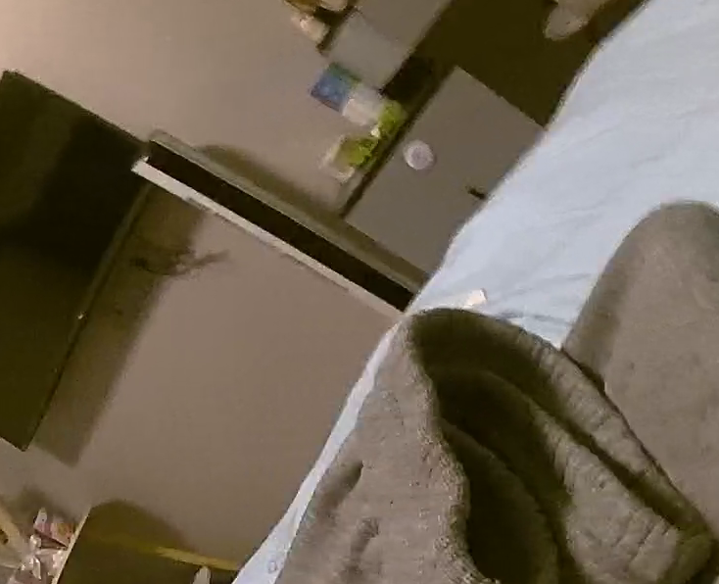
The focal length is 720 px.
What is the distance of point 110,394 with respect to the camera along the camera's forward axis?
215.5 centimetres

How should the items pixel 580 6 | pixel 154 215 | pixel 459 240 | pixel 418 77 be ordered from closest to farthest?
pixel 459 240, pixel 580 6, pixel 418 77, pixel 154 215

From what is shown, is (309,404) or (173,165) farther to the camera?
(309,404)

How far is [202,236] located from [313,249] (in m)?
0.450

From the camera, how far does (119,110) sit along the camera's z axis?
187.4cm

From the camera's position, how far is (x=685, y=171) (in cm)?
37.0

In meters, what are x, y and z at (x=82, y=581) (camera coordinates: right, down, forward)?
(-0.878, 0.842, 2.047)

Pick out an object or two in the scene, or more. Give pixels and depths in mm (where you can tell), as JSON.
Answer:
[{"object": "wall TV", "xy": [21, 258], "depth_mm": 1961}, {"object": "pants", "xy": [491, 512]}]

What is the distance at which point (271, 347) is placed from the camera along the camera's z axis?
2125 millimetres

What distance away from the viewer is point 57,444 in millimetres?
2189

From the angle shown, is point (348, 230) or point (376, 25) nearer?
point (376, 25)

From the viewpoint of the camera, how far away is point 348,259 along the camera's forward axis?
5.807 feet

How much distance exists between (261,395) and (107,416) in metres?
0.493

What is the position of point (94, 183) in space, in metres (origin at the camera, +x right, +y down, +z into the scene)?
(-0.717, -0.318, 1.919)

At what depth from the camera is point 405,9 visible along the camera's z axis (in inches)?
58.52

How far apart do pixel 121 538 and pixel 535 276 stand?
2.032 m

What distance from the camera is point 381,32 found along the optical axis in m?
1.504

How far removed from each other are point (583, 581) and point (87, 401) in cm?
218.5
